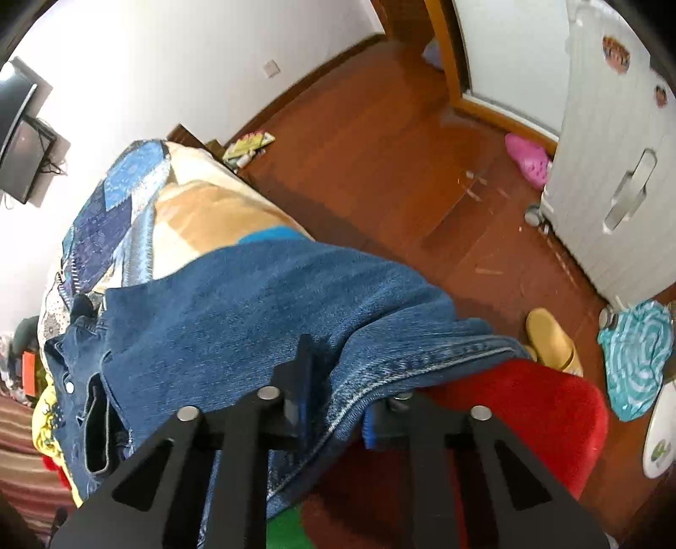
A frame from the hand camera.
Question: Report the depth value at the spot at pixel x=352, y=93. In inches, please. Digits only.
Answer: 43.0

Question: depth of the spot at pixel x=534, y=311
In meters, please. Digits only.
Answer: 0.504

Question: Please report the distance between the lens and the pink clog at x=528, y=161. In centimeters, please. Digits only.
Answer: 55.6

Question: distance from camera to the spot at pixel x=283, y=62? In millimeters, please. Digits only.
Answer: 1146

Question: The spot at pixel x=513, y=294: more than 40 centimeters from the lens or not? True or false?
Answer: true

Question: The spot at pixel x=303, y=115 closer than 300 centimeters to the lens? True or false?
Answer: true

